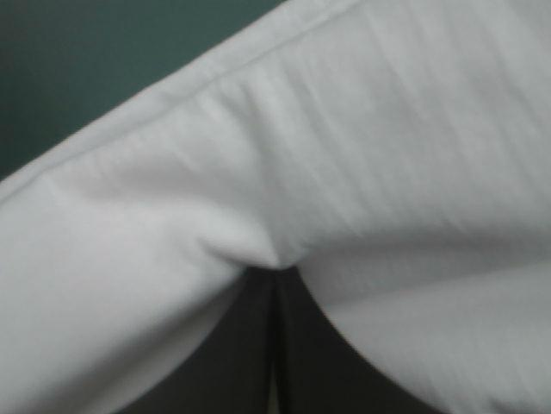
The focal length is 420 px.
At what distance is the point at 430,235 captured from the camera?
0.119m

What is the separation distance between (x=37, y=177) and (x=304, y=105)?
0.237 ft

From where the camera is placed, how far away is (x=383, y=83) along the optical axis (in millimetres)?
116

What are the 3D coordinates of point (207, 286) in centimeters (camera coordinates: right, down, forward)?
(-1.7, 2.7, 11.2)

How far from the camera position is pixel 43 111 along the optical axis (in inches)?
4.29

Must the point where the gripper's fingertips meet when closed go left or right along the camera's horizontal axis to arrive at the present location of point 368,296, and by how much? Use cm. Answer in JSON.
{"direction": "right", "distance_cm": 2.7}

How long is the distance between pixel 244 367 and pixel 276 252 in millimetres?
47

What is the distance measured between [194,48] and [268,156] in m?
0.036

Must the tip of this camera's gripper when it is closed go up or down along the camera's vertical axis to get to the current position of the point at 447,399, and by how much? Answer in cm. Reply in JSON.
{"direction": "down", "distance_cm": 3.0}

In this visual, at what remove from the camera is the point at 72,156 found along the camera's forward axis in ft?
0.368

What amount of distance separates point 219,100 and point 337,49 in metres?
0.036

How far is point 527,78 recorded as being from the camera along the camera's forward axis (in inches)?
4.61

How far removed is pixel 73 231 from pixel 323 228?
65mm

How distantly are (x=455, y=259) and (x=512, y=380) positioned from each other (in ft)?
0.126

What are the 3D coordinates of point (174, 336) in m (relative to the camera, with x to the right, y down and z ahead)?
(-0.026, 0.040, 0.114)

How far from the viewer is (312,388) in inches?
2.54

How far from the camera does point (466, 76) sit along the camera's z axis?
0.389 ft

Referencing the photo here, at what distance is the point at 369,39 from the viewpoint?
0.118 metres

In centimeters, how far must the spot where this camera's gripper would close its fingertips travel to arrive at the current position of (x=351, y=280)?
2.2

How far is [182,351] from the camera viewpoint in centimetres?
11.7

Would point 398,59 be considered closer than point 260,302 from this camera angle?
No

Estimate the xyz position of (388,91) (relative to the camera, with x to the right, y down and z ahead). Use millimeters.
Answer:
(32, -26, 116)

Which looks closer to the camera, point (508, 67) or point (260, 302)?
point (260, 302)

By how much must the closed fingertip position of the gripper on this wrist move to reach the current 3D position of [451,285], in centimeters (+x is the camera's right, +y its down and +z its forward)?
(5.2, -0.2, 0.7)
